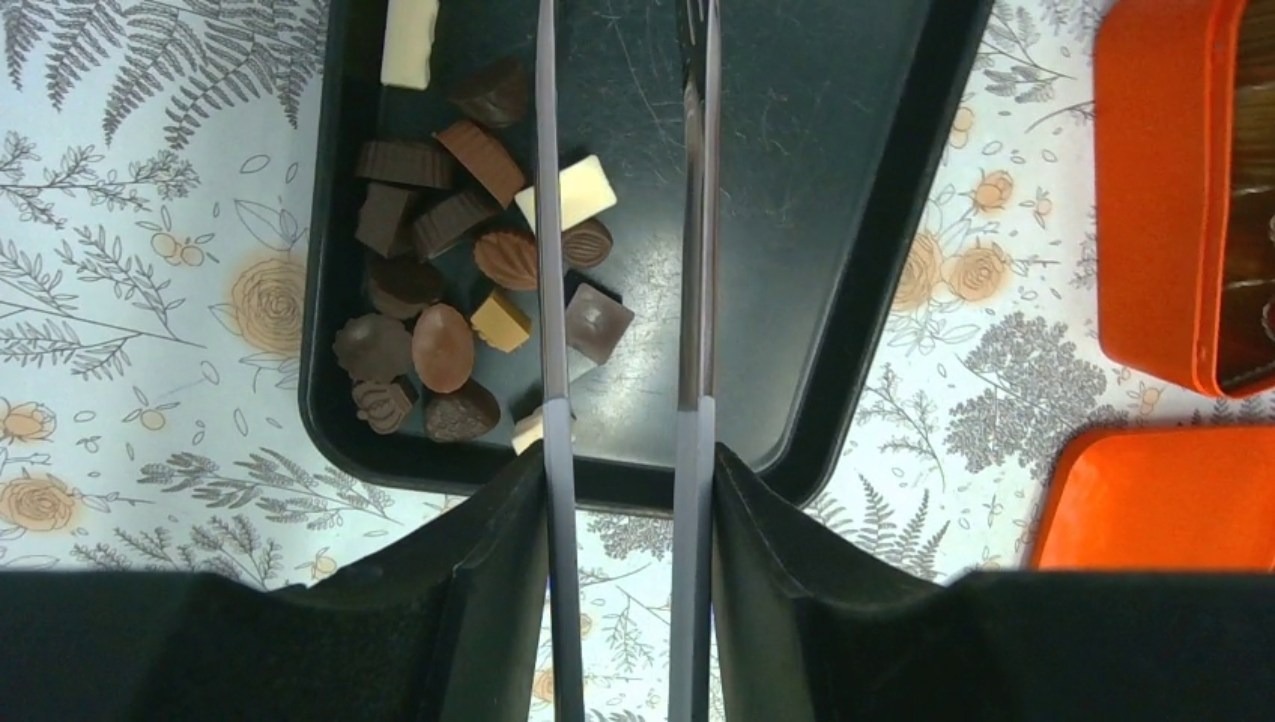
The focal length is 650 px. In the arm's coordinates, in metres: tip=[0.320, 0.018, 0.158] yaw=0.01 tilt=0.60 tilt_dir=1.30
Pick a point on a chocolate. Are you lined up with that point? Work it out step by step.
Chocolate: at (439, 346)
Going straight down, the gripper lands at: (576, 322)
Gap right in the picture ≈ -0.057 m
Gap up in the picture ≈ -0.008 m
Picture right, in the arm's axes = (cos(yaw), sin(yaw)) = (cos(0.01), sin(0.01)) = (1.000, 0.010)
Picture up, in the arm's axes = (-sin(yaw), cos(yaw)) = (-0.010, 1.000)
Move = gap right × picture right + gap up × picture up = -0.057 × (1.000, 0.010) + (-0.008) × (-0.010, 1.000) = (-0.057, -0.009) m
New position = tip + move = (0.320, 0.018) + (-0.057, -0.009) = (0.263, 0.009) m
Distance to move = √((-0.057)² + (-0.009)²) = 0.058 m
Lined up (within 0.02 m)? 0.058 ≥ 0.02, so no
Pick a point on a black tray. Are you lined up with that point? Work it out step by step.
Black tray: at (784, 226)
Going straight down, the gripper lands at: (576, 322)
Gap right in the picture ≈ 0.095 m
Gap up in the picture ≈ 0.038 m
Picture right, in the arm's axes = (cos(yaw), sin(yaw)) = (cos(0.01), sin(0.01)) = (1.000, 0.010)
Picture up, in the arm's axes = (-sin(yaw), cos(yaw)) = (-0.010, 1.000)
Move = gap right × picture right + gap up × picture up = 0.095 × (1.000, 0.010) + 0.038 × (-0.010, 1.000) = (0.095, 0.039) m
New position = tip + move = (0.320, 0.018) + (0.095, 0.039) = (0.415, 0.057) m
Distance to move = √(0.095² + 0.039²) = 0.103 m
Lined up (within 0.02 m)? 0.103 ≥ 0.02, so no
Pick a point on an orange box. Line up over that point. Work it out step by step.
Orange box: at (1149, 181)
Going straight down, the gripper lands at: (576, 322)
Gap right in the picture ≈ 0.254 m
Gap up in the picture ≈ 0.059 m
Picture right, in the arm's axes = (cos(yaw), sin(yaw)) = (cos(0.01), sin(0.01)) = (1.000, 0.010)
Picture up, in the arm's axes = (-sin(yaw), cos(yaw)) = (-0.010, 1.000)
Move = gap right × picture right + gap up × picture up = 0.254 × (1.000, 0.010) + 0.059 × (-0.010, 1.000) = (0.253, 0.062) m
New position = tip + move = (0.320, 0.018) + (0.253, 0.062) = (0.573, 0.080) m
Distance to move = √(0.253² + 0.062²) = 0.260 m
Lined up before moving (within 0.02 m)? 0.260 ≥ 0.02, so no
